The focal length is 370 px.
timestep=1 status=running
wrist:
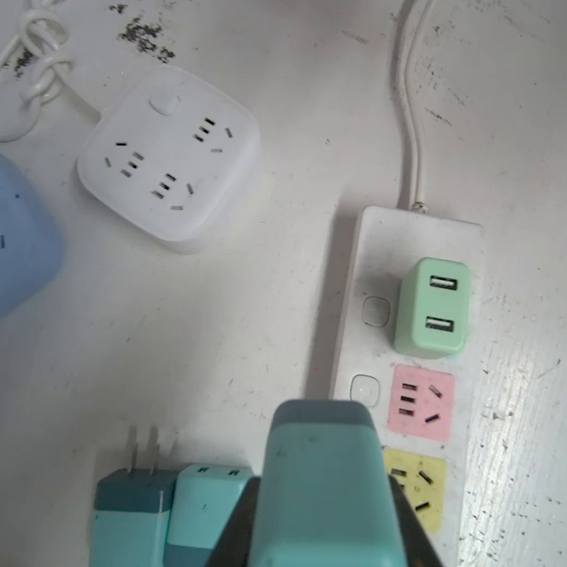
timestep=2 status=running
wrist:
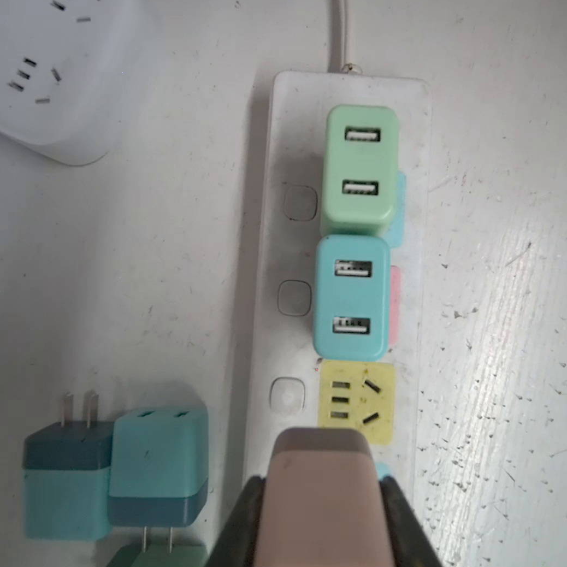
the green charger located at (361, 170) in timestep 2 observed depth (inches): 5
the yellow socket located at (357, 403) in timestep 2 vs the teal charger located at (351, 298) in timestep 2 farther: yellow socket
